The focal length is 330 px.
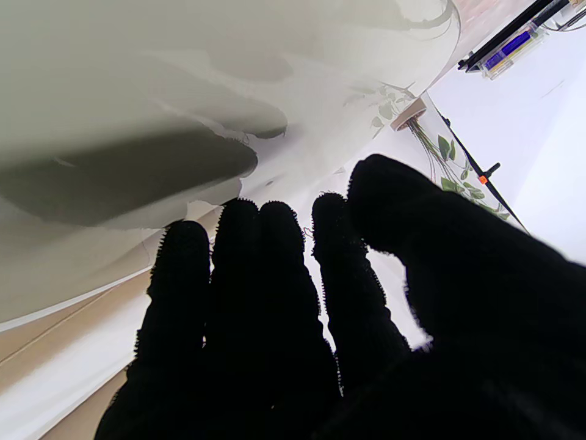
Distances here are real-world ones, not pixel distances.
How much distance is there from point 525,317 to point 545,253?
0.041 ft

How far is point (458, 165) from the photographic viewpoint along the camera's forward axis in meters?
1.176

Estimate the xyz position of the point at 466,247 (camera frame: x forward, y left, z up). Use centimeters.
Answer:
(6.1, -3.1, -0.5)

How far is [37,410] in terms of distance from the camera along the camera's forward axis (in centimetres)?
32.7

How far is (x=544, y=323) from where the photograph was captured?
0.052 m

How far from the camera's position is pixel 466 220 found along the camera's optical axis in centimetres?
6.3

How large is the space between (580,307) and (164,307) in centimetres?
9.2

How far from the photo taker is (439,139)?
1185 millimetres

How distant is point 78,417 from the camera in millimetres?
353

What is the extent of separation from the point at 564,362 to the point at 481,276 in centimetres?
1.6

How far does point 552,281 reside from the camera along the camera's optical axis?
5.4 cm

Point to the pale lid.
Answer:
(77, 92)

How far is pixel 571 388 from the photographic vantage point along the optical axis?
4.6 centimetres

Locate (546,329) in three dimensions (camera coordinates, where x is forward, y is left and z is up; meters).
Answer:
(0.051, -0.039, -0.017)
